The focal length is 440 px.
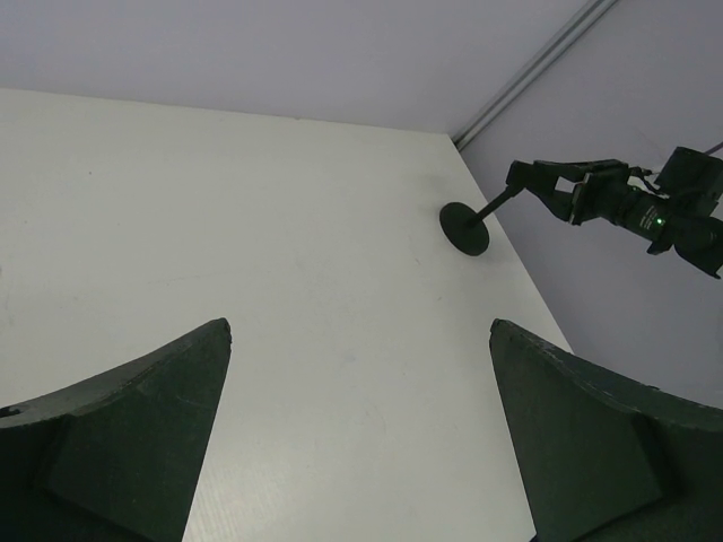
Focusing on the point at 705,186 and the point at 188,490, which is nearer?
the point at 188,490

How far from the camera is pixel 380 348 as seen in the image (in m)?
0.586

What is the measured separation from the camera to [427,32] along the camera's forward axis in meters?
0.672

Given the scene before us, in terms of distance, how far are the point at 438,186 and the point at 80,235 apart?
0.608 m

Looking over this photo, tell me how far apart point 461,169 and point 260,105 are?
44.9cm

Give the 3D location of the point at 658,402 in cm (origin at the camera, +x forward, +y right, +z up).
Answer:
(7.8, 5.2, -2.2)

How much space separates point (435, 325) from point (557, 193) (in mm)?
275

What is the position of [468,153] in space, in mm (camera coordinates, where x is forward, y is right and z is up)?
(1010, 236, 286)

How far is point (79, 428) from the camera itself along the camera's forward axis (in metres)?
0.071

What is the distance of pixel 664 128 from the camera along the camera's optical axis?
0.728 m

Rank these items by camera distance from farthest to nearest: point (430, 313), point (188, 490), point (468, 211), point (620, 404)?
point (468, 211), point (430, 313), point (188, 490), point (620, 404)

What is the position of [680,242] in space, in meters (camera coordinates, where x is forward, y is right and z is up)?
(0.540, 0.389, 0.044)

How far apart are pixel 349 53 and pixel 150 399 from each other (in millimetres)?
658

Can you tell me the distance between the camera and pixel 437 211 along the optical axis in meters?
0.810

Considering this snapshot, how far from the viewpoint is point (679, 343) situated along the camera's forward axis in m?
0.752

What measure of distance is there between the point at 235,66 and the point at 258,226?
21.7 centimetres

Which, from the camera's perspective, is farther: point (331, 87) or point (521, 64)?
point (521, 64)

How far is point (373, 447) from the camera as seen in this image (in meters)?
0.512

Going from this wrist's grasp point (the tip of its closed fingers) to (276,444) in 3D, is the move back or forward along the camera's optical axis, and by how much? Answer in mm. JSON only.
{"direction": "forward", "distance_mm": 304}

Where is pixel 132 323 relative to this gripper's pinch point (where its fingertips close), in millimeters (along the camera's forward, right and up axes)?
(282, -226, -27)

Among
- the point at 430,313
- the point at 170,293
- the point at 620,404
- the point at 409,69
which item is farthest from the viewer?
the point at 409,69

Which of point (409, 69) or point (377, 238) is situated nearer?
point (377, 238)

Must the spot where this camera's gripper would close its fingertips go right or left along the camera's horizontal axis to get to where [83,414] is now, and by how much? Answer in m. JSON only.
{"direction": "left", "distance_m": 0.045}

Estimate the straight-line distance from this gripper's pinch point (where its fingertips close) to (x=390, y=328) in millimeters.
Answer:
469

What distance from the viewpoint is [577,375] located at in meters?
0.093

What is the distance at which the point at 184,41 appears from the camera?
0.522 m
